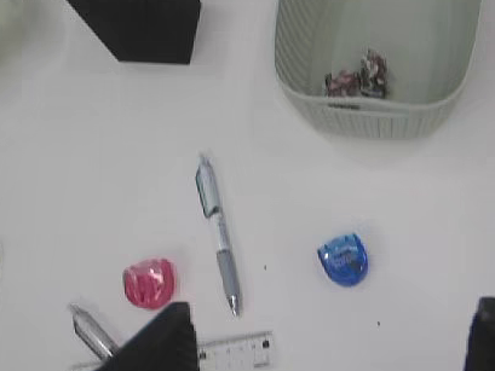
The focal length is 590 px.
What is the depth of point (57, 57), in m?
0.584
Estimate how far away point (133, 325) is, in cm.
48.9
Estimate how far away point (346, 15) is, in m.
0.566
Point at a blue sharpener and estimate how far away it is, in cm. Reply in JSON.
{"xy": [344, 259], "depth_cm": 47.2}
